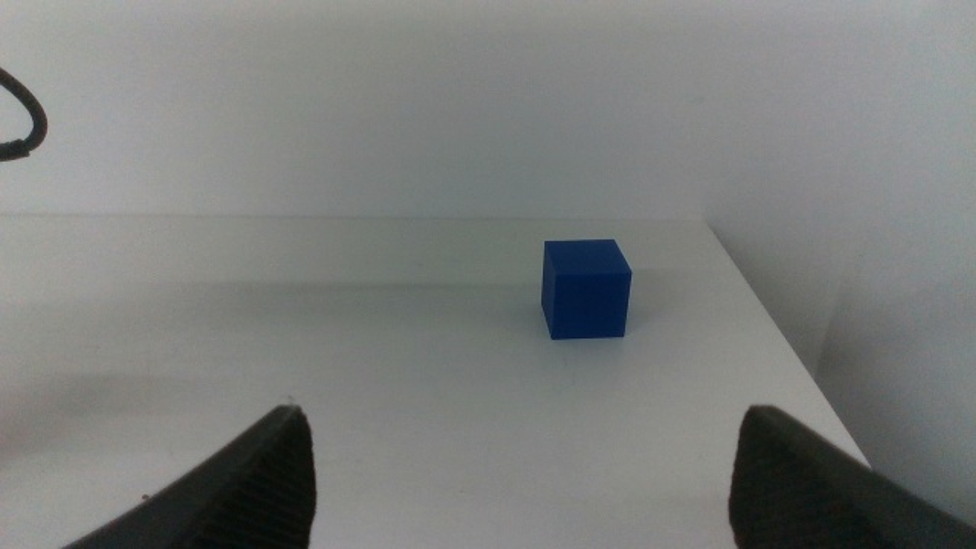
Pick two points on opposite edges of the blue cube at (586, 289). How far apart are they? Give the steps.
Physical span: about 6.7 cm
Opposite edges: (586, 241), (586, 337)
Apparent span = 337 - 241 = 96 px
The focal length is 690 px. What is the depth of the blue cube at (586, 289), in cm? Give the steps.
Distance from the camera = focal length * physical span / apparent span = 690 * 6.7 / 96 = 48.2 cm
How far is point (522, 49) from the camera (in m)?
0.584
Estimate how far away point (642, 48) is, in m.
0.586
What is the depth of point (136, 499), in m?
0.337
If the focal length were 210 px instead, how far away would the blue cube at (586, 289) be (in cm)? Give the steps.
Distance from the camera = focal length * physical span / apparent span = 210 * 6.7 / 96 = 14.7 cm
